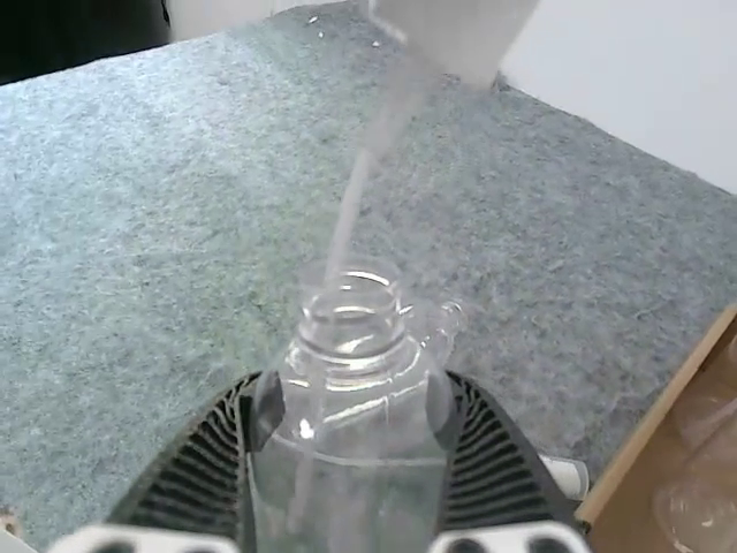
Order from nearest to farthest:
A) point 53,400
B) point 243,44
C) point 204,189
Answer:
point 53,400 → point 204,189 → point 243,44

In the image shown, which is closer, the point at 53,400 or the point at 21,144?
the point at 53,400

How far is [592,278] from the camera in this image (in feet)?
1.201

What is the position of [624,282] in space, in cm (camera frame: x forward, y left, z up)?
(36.7, -17.3, -0.3)

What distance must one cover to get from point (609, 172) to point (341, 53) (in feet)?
1.043

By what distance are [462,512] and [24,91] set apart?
572mm

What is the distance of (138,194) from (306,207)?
0.129 metres

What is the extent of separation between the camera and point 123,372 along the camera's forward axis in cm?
29.2

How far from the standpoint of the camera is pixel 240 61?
54.3 centimetres

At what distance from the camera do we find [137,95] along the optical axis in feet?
1.611

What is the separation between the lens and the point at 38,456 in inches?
10.35

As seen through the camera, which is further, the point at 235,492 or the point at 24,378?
the point at 24,378

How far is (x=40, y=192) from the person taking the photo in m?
0.392

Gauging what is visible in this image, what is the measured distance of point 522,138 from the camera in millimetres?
476

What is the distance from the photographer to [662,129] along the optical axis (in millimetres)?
490

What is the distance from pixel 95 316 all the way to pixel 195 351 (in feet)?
0.226

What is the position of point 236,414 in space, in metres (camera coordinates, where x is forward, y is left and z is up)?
(0.104, 0.028, -0.027)

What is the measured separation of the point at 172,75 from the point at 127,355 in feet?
1.099

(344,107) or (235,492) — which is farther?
(344,107)

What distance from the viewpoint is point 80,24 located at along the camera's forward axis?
1.018m

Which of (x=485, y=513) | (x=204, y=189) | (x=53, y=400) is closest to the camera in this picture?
(x=485, y=513)

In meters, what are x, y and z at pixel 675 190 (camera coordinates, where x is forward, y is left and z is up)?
(0.438, -0.249, 0.073)

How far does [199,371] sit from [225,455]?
21.5 centimetres
